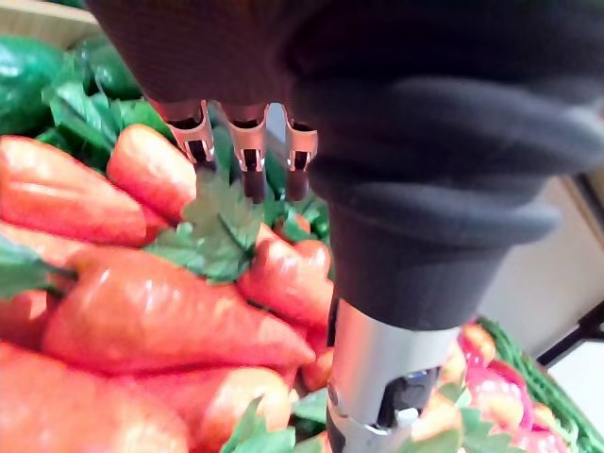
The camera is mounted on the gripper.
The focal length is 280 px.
<question>Checking: how far is the spot at (424, 42) from my camera right now?</question>
<answer>1.6 inches</answer>
<question>Check whether the distance from the camera to the spot at (384, 394) is below 4 inches. Reply YES or NO.</question>
<answer>YES</answer>
<question>Is the spot at (534, 46) less than 0.7 inches away from where the picture was taken? Reply YES or NO.</question>
<answer>NO</answer>
<question>Work out how far the spot at (203, 17) is from the camera's viewpoint.</question>
<answer>2.0 inches</answer>
